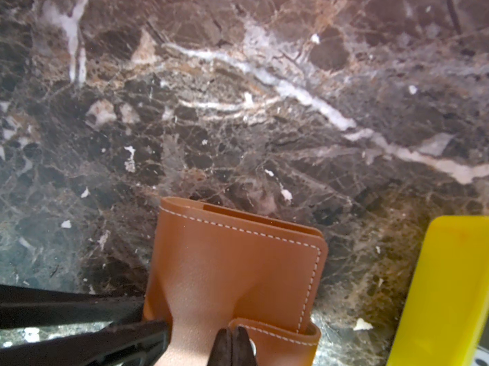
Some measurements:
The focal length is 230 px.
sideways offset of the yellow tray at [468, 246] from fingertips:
0.079 m to the right
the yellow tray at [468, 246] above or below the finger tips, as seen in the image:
above
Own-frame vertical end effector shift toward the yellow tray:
up
